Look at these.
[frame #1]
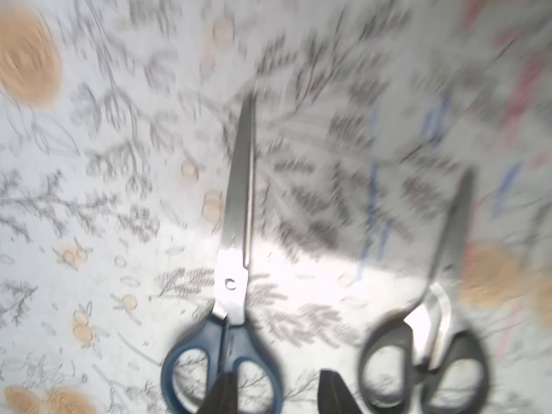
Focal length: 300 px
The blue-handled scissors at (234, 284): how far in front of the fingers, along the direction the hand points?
2 inches.
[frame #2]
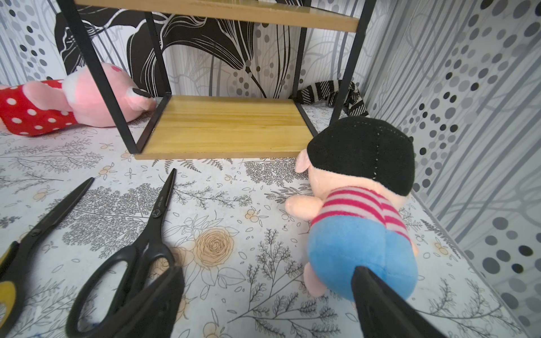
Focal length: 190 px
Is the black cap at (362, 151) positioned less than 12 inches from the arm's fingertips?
Yes.
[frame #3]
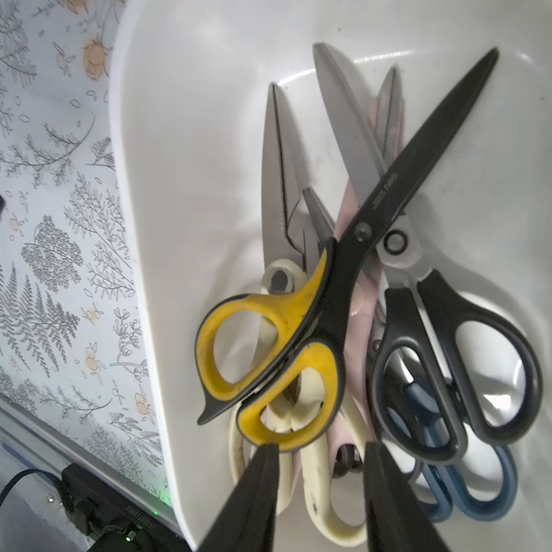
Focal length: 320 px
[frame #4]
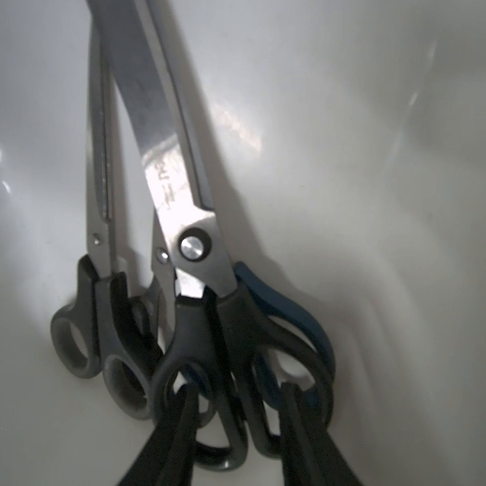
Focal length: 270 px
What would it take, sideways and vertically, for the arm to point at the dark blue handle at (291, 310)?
1 inch right, 1 inch up.
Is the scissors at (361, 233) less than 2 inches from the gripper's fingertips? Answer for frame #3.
No.
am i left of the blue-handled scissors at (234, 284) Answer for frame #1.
No.
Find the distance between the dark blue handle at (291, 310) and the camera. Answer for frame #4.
4 inches.
